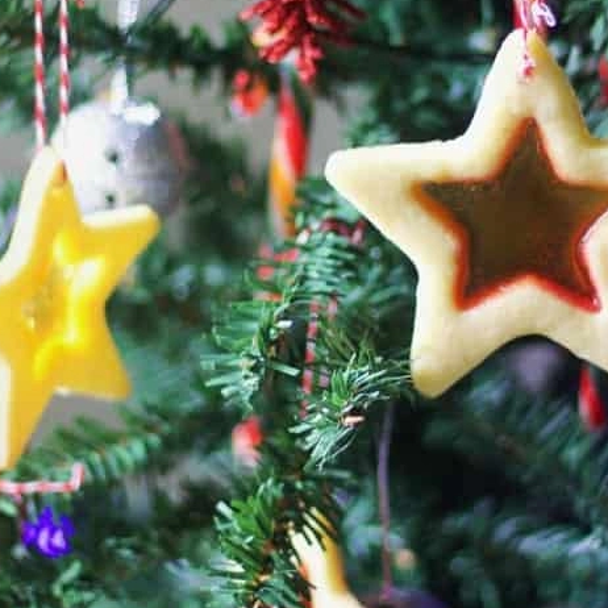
further back: the yellow star cookie at pixel (527, 227) or the candy cane at pixel (286, 155):
The candy cane.
